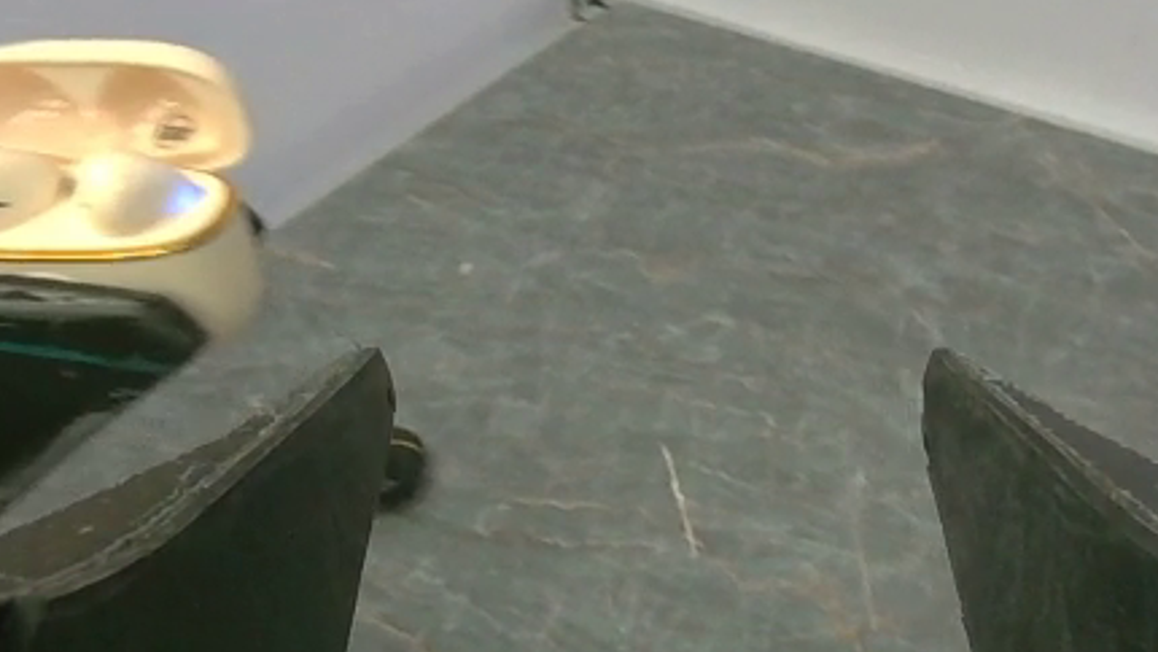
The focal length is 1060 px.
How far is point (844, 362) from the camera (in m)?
0.580
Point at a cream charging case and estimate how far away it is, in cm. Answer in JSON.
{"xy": [71, 101], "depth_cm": 17.4}
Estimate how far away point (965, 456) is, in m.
0.128
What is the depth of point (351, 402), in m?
0.131
